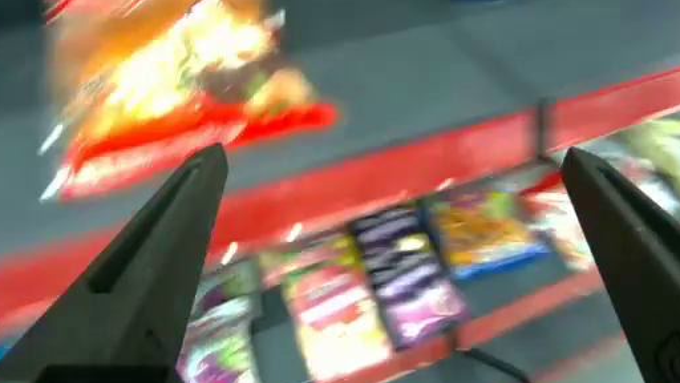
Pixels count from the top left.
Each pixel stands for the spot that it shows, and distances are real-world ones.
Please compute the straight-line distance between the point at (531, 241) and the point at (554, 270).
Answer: Straight line: 5.8 centimetres.
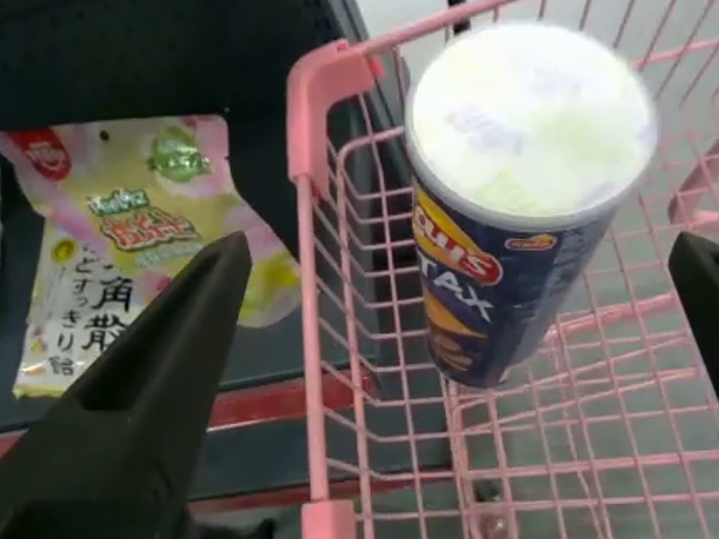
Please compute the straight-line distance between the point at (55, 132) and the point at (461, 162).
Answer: Straight line: 32.4 centimetres.
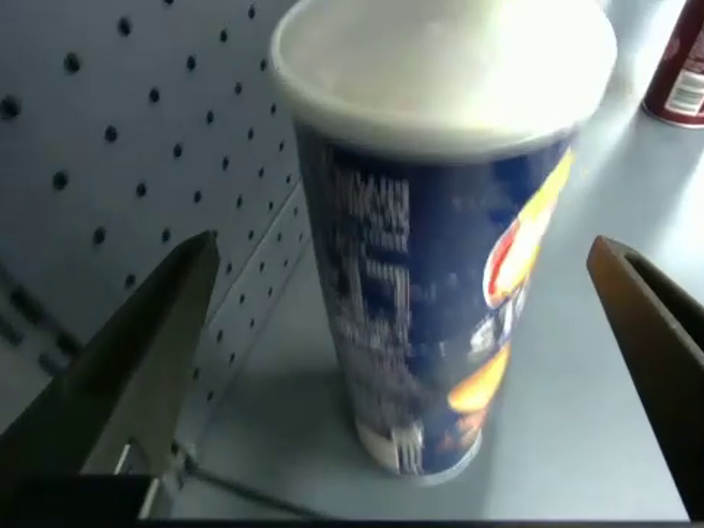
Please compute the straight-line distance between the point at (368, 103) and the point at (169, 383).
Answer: Straight line: 6.5 centimetres.
